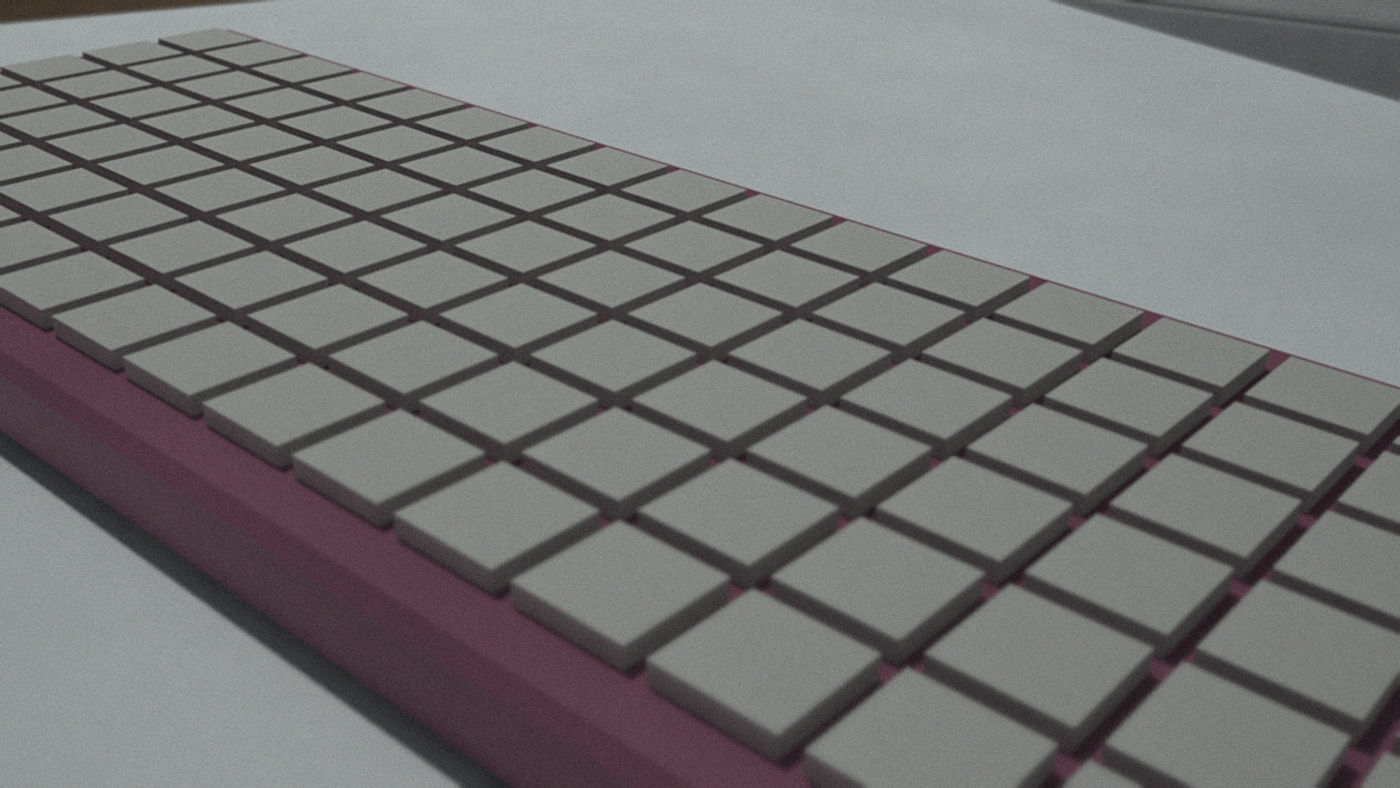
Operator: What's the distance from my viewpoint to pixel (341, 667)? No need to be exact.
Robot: It's 0.16 meters away.
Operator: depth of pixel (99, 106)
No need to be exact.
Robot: 0.30 meters, roughly.
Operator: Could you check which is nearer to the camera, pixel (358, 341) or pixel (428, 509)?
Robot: Pixel (428, 509) is nearer.
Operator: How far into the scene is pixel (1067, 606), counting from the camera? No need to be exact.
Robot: That's 0.15 meters.
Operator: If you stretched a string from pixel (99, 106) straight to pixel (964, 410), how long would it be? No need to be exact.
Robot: Looks like 0.20 meters.
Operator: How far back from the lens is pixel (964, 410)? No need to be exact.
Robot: 0.19 meters from the camera.
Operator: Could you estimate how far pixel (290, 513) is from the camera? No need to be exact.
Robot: Maybe 0.17 meters.
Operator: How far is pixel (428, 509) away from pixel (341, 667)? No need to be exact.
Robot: Approximately 0.02 meters.
